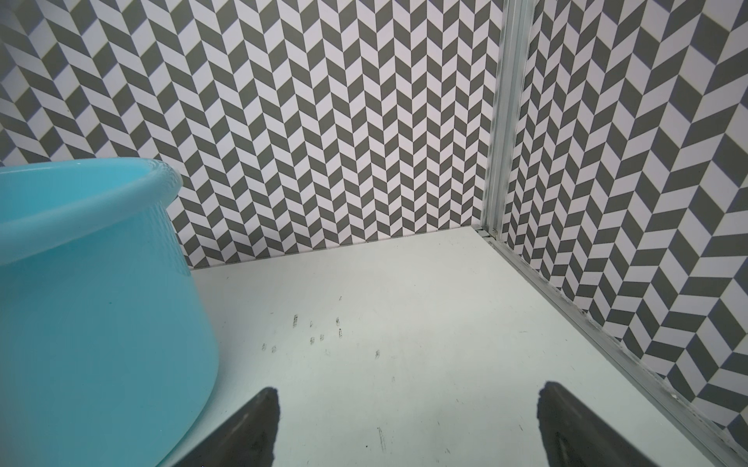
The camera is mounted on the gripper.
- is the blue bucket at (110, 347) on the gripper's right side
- No
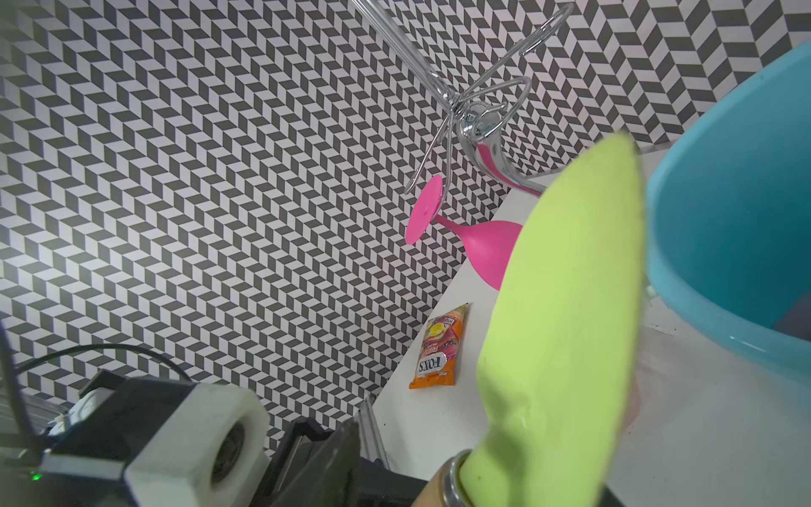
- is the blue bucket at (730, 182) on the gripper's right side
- Yes
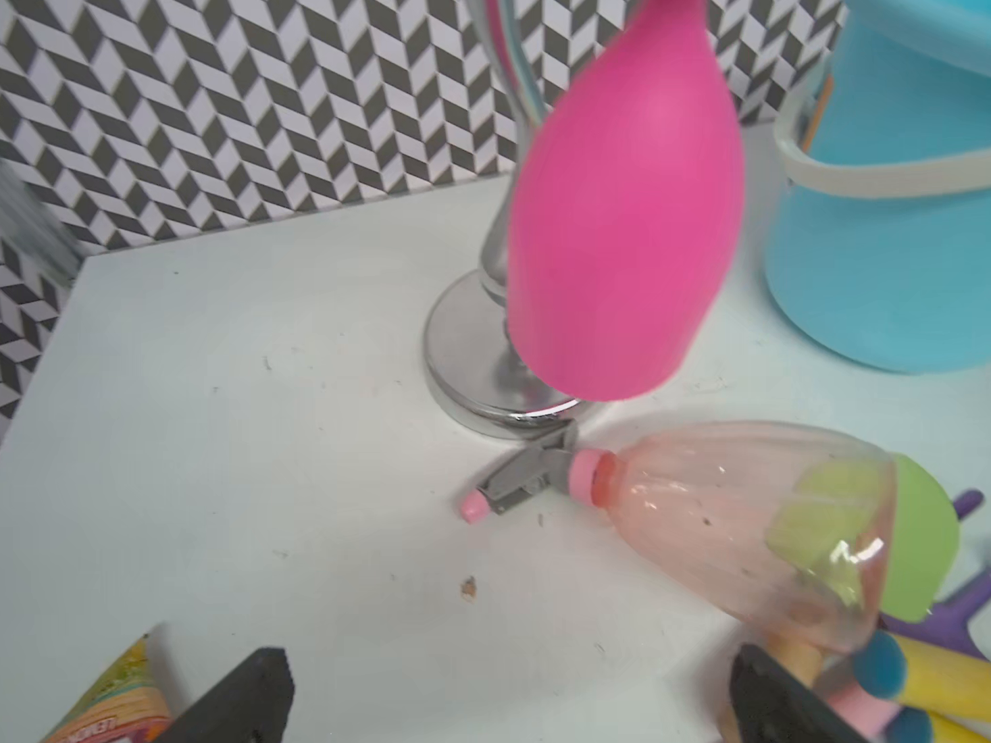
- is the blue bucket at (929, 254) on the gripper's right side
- Yes
